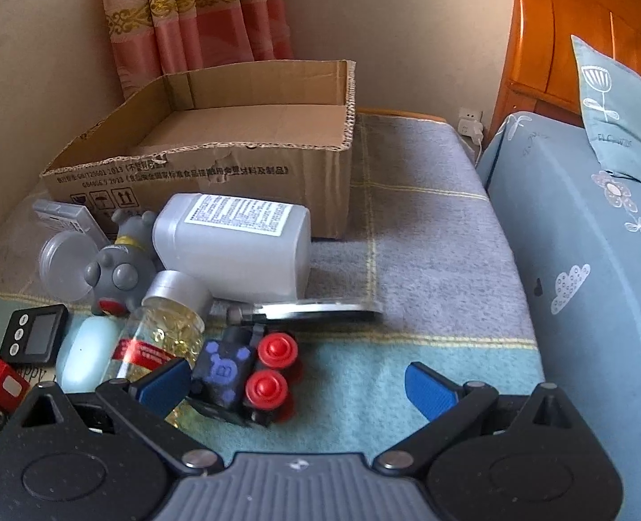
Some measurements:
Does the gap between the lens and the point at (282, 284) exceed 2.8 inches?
Yes

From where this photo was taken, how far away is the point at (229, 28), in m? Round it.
Maybe 0.56 metres.

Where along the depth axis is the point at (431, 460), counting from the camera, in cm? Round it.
It's about 6 centimetres away.

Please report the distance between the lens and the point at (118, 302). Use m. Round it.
About 0.18 metres from the camera.

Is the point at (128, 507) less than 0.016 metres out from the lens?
No

